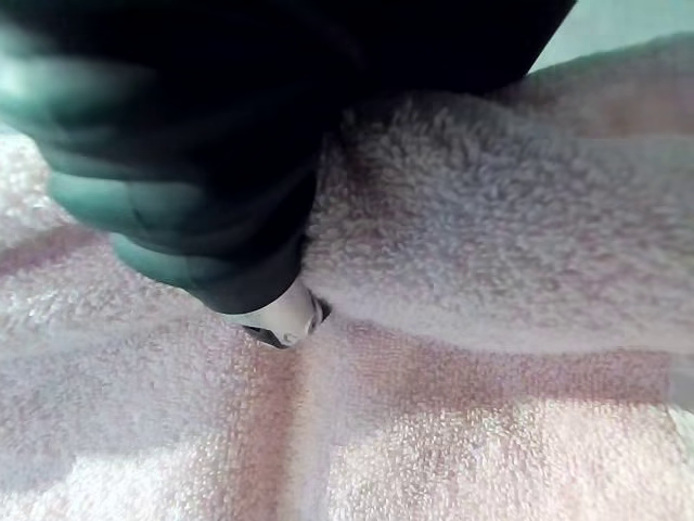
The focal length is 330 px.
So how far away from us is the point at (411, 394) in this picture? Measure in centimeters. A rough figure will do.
14 centimeters
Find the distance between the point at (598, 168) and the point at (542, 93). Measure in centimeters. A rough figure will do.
3 centimeters
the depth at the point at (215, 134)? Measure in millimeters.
50 millimeters
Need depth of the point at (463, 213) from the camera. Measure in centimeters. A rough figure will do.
9 centimeters
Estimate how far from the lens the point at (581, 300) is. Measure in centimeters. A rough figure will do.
9 centimeters
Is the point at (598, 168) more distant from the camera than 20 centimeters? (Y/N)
N
